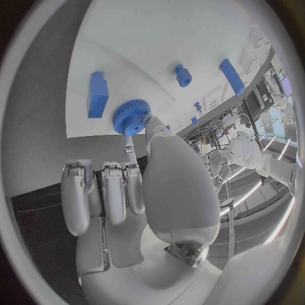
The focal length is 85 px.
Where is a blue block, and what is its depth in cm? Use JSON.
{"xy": [96, 94], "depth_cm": 4.5}
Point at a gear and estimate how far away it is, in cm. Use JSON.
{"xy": [131, 118], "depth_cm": 10.8}
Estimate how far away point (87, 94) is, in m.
0.06
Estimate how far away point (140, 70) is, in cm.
6.6
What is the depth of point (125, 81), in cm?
7.1
